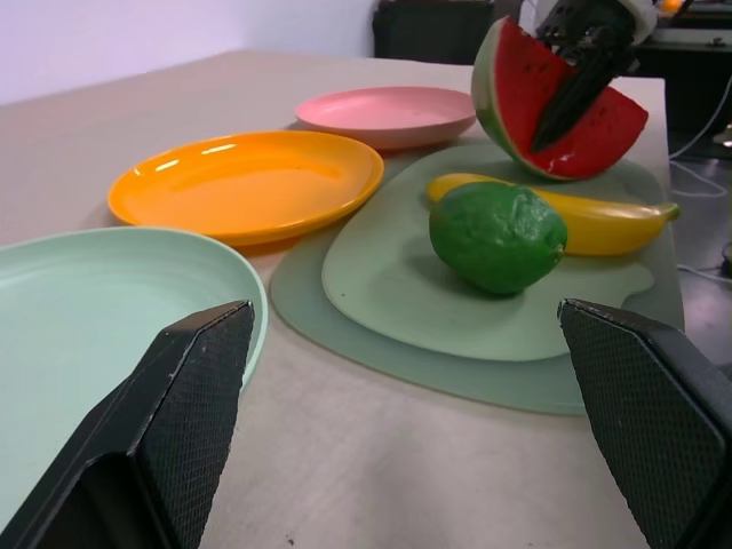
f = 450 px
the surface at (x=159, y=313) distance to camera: 0.22 m.
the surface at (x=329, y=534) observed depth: 0.14 m.
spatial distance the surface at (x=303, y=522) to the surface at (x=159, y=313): 0.13 m.
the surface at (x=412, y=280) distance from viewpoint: 0.24 m.
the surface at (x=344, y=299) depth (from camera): 0.23 m.
